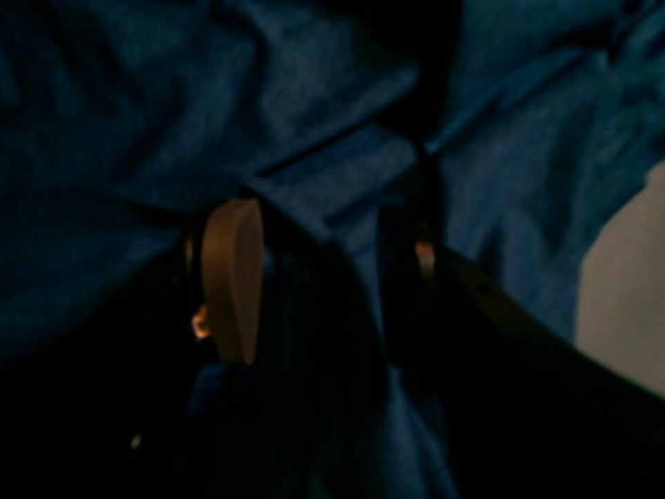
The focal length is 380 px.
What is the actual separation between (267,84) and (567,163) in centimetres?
11.1

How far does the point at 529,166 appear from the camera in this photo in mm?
131

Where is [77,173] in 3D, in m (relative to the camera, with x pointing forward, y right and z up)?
(0.152, -0.105, 0.031)

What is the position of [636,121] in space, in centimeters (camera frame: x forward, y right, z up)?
(13.8, 10.8, 4.5)

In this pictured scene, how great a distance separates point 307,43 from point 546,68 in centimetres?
8.6

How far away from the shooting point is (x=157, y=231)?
0.149 metres

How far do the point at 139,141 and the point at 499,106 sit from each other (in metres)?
0.136

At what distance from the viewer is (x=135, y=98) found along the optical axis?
15.2 centimetres

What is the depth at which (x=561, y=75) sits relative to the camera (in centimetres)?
13.1

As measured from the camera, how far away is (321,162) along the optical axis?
0.147 metres

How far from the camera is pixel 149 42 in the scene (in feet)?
0.496

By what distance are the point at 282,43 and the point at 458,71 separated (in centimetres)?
6.8

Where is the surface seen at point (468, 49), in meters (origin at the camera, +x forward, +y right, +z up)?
(0.124, 0.044, 0.064)

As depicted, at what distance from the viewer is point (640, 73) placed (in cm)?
13.8

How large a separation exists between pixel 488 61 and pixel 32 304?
0.191 meters

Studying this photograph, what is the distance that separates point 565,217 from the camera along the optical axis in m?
0.134

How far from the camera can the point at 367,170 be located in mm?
145

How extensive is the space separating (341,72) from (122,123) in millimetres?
91
